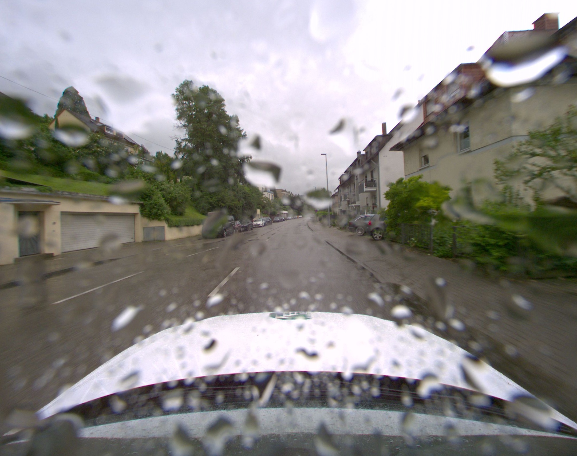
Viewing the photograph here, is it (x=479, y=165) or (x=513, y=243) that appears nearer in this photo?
(x=513, y=243)

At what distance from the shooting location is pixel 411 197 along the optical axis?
33.9ft

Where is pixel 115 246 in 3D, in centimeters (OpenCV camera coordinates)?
(-1180, 122, 1759)

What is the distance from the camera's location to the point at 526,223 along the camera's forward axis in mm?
5606

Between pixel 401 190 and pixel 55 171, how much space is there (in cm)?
3371

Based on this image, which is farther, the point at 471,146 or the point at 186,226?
the point at 186,226

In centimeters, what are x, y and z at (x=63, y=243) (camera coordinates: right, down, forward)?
(-1199, 79, 1370)

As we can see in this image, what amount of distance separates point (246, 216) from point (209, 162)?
1283 cm

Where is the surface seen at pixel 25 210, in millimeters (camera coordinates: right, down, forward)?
(-11787, -797, 11463)

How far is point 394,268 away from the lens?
7.43 metres

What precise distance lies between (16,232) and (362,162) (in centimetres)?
3326

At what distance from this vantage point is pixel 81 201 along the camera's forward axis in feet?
47.1

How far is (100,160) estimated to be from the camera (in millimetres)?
33800

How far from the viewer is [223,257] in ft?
34.8

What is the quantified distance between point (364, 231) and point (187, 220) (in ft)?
54.9

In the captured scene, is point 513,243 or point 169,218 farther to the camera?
point 169,218

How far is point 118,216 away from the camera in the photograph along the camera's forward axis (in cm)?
1783

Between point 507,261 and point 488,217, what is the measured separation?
1.04m

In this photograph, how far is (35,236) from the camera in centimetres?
1210

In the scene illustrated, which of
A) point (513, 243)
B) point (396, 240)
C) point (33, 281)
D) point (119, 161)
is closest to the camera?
point (513, 243)

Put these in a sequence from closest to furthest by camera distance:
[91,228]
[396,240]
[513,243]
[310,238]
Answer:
[513,243] → [396,240] → [91,228] → [310,238]

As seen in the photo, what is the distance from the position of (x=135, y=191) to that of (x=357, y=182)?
82.6 feet

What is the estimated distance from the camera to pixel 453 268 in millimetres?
6769
